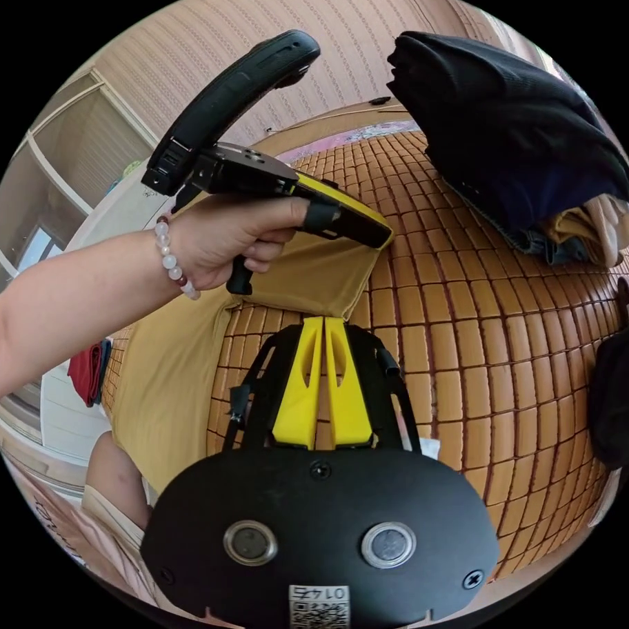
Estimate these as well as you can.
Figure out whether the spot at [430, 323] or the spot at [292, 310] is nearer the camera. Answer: The spot at [430, 323]
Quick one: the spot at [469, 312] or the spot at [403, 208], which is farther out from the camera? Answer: The spot at [403, 208]
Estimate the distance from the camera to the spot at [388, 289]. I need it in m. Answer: 0.165 meters
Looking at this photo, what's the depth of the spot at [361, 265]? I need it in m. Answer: 0.187 meters
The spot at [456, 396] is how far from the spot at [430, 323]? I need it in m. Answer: 0.060 meters
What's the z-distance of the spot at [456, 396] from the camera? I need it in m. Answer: 0.106 meters
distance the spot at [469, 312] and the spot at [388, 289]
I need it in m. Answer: 0.073 meters
